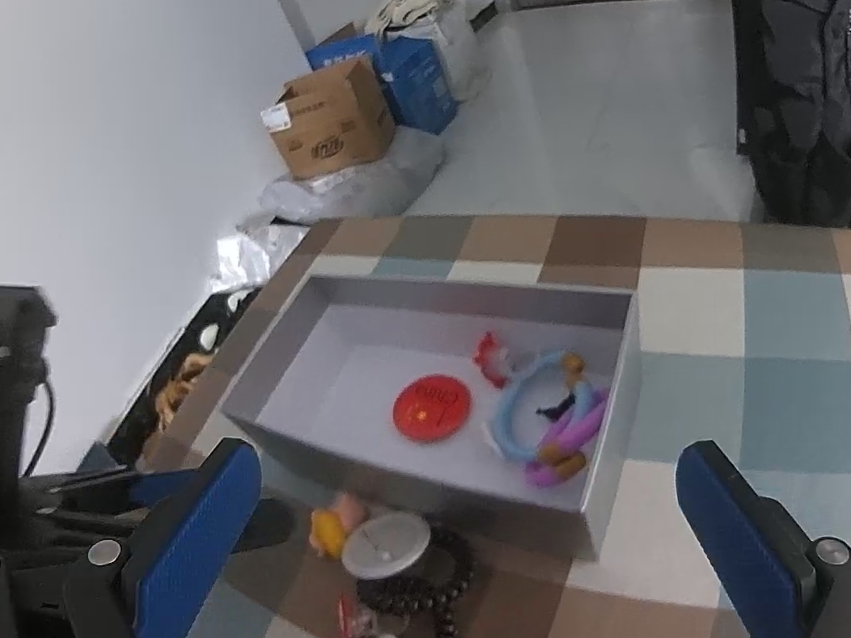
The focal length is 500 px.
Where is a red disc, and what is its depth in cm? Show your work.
Position in the image: (434, 411)
Edges: (398, 431), (467, 385)
Size in the image = √((467 - 398)² + (431 - 385)²) = 83 px
Physical size ≈ 4.4 cm
Distance from the camera = focal length × physical size / size in the image = 500 × 4.4 / 83 = 26.5 cm
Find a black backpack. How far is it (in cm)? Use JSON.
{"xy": [830, 19], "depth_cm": 25.9}
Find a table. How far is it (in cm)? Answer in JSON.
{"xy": [766, 385], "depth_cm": 21.0}
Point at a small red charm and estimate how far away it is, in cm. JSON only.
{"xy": [489, 360], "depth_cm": 24.9}
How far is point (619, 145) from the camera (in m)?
1.152
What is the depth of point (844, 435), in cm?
17.6
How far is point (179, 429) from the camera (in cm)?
30.4
